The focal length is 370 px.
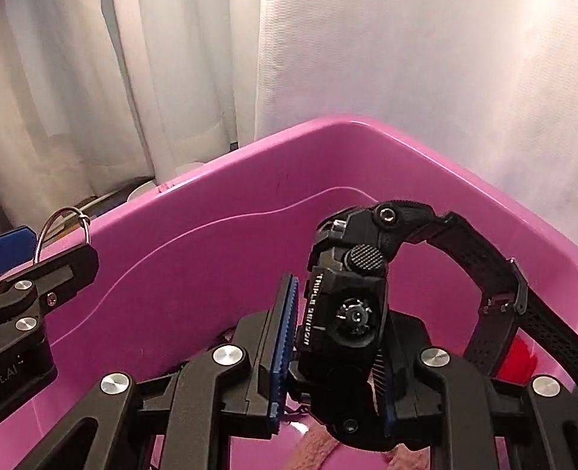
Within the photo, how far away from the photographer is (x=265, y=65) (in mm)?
248

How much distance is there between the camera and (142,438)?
69 millimetres

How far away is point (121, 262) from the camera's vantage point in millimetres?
236

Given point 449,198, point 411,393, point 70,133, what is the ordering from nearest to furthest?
1. point 411,393
2. point 449,198
3. point 70,133

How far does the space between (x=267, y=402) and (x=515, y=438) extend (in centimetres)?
5.6

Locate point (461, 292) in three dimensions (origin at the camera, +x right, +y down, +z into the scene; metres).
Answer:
(0.127, 0.045, 0.248)

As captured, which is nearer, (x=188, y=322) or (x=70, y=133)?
(x=188, y=322)

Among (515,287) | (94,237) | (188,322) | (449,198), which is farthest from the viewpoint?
(188,322)

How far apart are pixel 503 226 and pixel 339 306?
7.11 inches

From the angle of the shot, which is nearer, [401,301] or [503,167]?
[503,167]

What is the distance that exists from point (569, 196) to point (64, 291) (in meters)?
0.26

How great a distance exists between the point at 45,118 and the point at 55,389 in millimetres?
366

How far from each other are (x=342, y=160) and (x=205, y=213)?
122mm

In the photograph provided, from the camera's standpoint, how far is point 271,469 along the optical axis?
267mm

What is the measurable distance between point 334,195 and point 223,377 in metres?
0.26

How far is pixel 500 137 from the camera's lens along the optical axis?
0.21m

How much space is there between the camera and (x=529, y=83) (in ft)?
0.56

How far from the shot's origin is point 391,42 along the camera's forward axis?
0.785 ft

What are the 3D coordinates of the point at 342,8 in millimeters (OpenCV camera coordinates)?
(33, -155, 213)

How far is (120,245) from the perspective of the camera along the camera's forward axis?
229 millimetres

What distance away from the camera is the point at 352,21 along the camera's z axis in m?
0.22

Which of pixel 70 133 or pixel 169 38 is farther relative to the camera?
pixel 70 133

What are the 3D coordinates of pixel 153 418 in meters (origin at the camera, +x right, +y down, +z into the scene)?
(-0.031, 0.041, 0.071)
